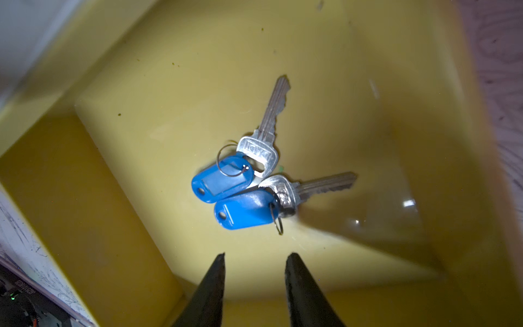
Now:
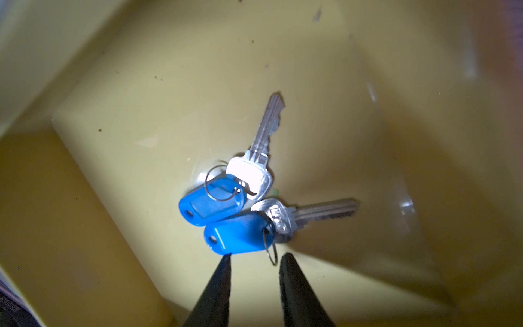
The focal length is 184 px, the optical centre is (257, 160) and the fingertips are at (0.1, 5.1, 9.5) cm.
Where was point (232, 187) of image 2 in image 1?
[241, 164]
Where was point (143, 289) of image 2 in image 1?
[155, 264]
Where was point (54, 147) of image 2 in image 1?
[76, 131]
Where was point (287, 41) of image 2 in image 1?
[294, 28]
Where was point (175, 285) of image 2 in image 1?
[185, 261]
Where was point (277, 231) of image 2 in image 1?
[282, 205]
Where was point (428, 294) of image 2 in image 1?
[419, 261]
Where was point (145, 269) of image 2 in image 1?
[157, 247]
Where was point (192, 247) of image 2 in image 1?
[202, 223]
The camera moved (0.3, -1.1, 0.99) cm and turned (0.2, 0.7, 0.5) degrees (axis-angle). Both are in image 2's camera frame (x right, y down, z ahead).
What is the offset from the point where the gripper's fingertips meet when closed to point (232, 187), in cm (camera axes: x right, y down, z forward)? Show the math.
Same point in image 1: (241, 164)
Lens distortion: small
Without the rotation = (241, 164) rotated by (-0.2, -0.7, -0.5) degrees = (239, 165)
Shift in y = 165 - 187 = -22 px
Pixels from centre = 165 - 160 = 5 px
Depth = (focal length * move down - pixels from centre * move ahead) / shift = (184 * (-1.1) - 5 * 0.99) / (-22) = (-202.4 - 4.95) / (-22) = -207.35 / (-22) = 9.4 cm
Right of the camera = (x - centre x) * depth / focal length = (232 - 257) * 9.4 / 184 = -1.3 cm
Down from the camera = (y - centre y) * depth / focal length = (187 - 160) * 9.4 / 184 = 1.4 cm
From the fingertips = (right, down, depth) - fingertips = (-1.3, 1.4, 9.4) - (0.1, 5.1, 9.5) = (-1.4, -3.7, -0.1) cm
Is that point where the fingertips would close? no
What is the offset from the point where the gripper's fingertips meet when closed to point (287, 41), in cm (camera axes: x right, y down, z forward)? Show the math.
Same point in image 1: (294, 28)
Lens distortion: small, but non-square pixels can throw off triangulation
Estimated depth ≈ 7.7 cm
Right of the camera ≈ 1.3 cm
Down from the camera ≈ -4.7 cm
From the fingertips = (right, down, depth) - fingertips = (1.3, -4.7, 7.7) - (0.1, 5.1, 9.5) = (1.2, -9.8, -1.8) cm
Is that point where the fingertips would close? no
